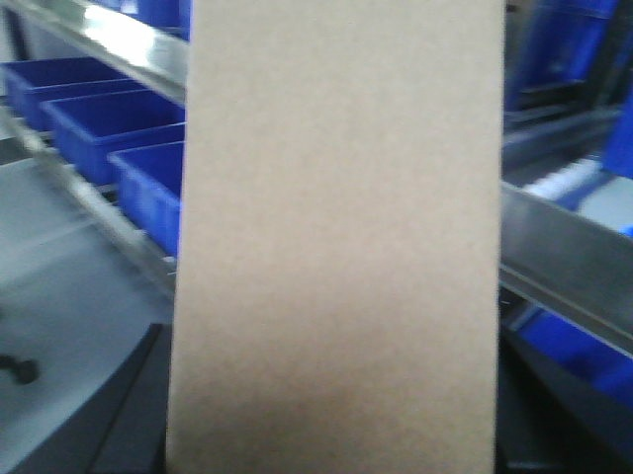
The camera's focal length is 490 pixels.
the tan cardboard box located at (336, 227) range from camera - 7.5 cm
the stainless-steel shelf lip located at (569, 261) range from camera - 45.8 cm
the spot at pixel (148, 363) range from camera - 8.8 cm
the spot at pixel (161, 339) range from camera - 9.6 cm
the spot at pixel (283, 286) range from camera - 7.6 cm
